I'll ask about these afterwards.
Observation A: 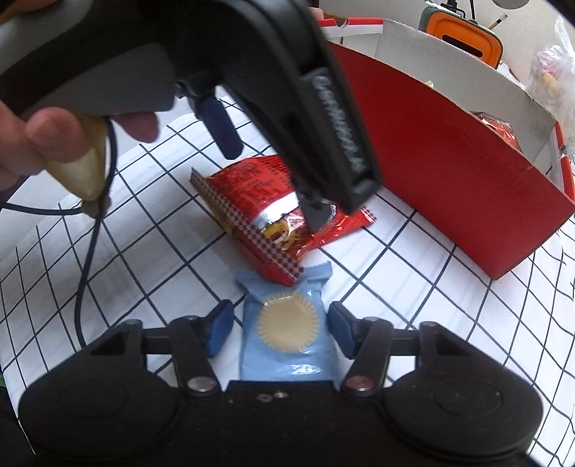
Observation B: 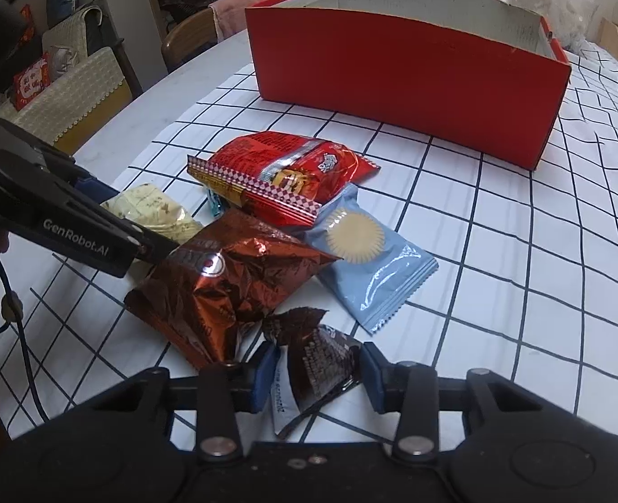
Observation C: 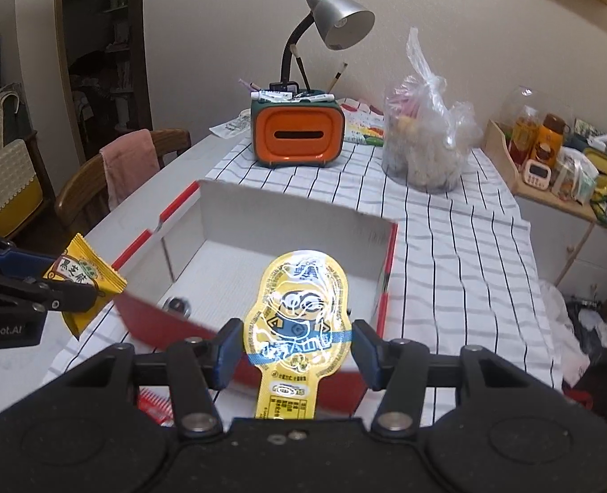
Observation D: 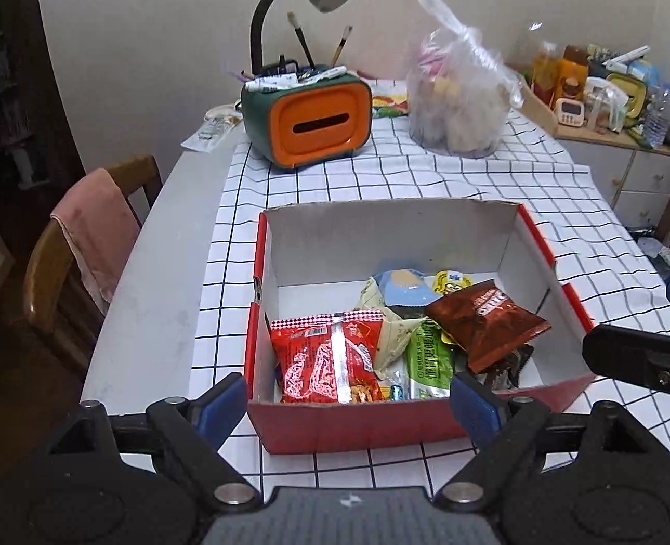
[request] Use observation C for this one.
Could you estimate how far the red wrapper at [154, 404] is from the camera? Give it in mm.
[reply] 287 millimetres from the camera.
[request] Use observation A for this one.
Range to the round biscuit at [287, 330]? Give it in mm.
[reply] Approximately 127 millimetres.
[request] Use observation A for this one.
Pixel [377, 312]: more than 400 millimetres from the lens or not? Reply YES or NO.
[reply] NO
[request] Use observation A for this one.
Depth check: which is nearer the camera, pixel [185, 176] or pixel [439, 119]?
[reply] That's pixel [439, 119].
